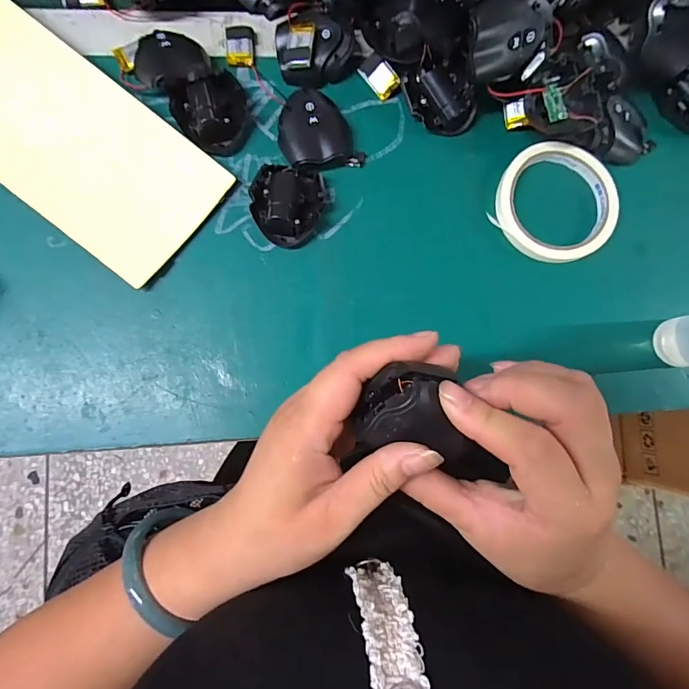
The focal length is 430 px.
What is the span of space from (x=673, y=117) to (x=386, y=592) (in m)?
0.428

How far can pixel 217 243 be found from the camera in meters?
0.321

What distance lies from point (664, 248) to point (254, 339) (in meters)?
0.336

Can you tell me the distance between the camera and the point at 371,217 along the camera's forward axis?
0.335m

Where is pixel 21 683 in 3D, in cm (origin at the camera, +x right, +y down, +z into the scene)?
(-16.8, 17.6, 22.2)

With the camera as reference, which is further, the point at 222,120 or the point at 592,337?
the point at 592,337

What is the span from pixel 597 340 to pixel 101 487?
3.446 ft

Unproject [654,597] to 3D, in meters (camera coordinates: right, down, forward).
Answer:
(0.177, 0.145, 0.245)

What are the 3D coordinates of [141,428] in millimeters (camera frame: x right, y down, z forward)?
(-144, 60, 304)

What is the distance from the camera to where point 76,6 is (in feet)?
1.070

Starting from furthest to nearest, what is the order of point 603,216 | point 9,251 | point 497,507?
1. point 603,216
2. point 9,251
3. point 497,507

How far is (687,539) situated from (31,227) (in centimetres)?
142.9

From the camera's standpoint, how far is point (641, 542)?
1.063 m

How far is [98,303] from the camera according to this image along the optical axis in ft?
1.019

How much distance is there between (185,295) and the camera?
0.316 m

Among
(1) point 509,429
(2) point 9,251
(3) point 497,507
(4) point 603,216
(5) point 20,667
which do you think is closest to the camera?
(1) point 509,429

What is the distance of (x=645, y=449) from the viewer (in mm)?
855

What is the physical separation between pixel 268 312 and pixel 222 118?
14.4 cm

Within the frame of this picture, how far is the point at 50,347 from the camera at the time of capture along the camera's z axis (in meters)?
0.306

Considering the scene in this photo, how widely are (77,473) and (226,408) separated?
889 millimetres

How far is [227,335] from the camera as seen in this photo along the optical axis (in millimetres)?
315
